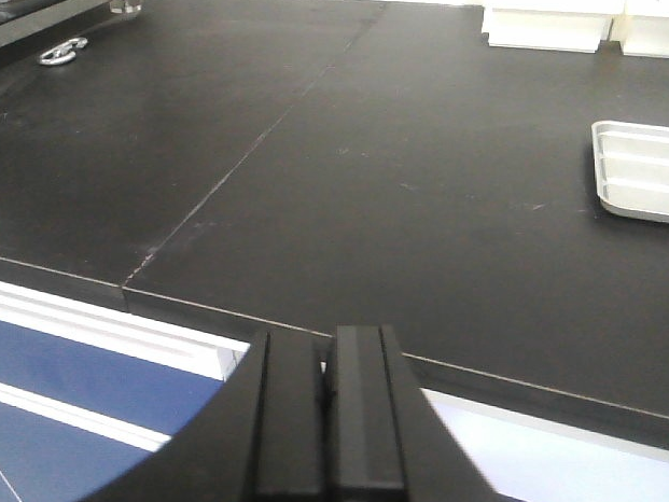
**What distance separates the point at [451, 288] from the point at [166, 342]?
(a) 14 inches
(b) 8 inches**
b

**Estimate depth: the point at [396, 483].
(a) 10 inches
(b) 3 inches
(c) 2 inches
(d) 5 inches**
b

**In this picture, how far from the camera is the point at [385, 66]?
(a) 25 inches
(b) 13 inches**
a

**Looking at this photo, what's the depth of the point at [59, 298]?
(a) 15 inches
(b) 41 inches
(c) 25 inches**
a

